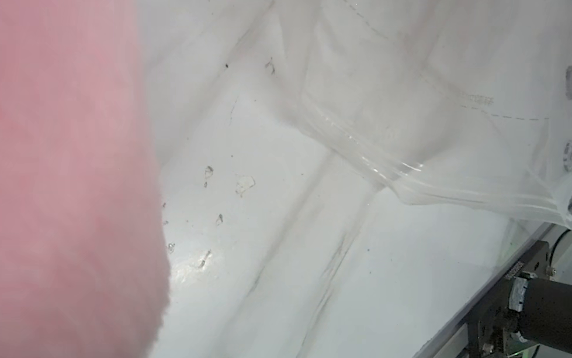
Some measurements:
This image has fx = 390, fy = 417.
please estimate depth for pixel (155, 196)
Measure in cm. 16.4 cm.
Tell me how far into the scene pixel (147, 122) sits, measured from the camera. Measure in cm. 15.9 cm.
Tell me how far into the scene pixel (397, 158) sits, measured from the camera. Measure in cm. 30.2 cm.
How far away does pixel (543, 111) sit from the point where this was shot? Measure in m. 0.533 m.
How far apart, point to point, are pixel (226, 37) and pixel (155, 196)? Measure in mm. 78 mm.
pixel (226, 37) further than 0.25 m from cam Nope.
